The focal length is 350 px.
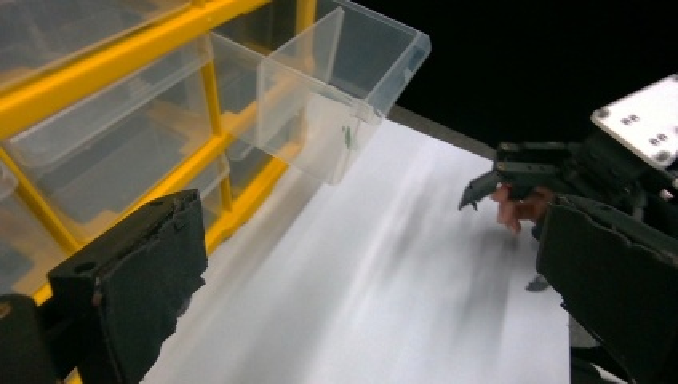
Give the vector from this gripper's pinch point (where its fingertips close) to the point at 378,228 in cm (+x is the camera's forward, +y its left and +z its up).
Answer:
(26.9, -3.3, -3.2)

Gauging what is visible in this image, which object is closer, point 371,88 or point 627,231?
point 627,231

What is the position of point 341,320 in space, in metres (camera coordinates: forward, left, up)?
(0.312, -0.002, -0.115)

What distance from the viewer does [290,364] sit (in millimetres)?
282

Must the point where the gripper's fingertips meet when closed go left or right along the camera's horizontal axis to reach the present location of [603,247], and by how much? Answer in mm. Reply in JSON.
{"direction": "right", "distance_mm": 44}

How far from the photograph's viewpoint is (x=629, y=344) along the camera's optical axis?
0.216ft

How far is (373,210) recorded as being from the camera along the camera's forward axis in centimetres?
39.9

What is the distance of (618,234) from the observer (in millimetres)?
67

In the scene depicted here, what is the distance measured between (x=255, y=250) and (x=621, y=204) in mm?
314

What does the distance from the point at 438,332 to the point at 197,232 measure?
29.1 cm

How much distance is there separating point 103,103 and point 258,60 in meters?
0.086

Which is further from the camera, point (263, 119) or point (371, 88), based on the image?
point (371, 88)

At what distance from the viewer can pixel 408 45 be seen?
27.8cm

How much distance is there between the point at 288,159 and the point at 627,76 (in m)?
1.200

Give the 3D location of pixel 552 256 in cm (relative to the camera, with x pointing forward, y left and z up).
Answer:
(8.3, -5.2, -1.6)

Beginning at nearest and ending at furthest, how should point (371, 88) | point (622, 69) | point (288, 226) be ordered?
point (371, 88) < point (288, 226) < point (622, 69)

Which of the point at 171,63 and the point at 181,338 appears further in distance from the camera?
the point at 181,338

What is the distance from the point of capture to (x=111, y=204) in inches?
7.85

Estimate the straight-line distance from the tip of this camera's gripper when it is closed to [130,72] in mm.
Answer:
140

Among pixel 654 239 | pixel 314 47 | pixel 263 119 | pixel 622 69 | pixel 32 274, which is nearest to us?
pixel 654 239

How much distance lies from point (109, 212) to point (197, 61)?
10.1 centimetres

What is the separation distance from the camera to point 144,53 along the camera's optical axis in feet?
0.562

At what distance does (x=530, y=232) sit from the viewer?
0.413 meters

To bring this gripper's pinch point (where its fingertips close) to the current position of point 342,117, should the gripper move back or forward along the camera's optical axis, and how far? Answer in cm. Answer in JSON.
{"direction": "forward", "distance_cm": 9.5}

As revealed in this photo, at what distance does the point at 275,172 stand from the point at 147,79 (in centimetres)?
21.2

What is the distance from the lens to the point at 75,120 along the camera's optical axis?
150mm

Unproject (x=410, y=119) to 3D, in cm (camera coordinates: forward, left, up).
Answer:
(141.5, -28.9, 29.9)
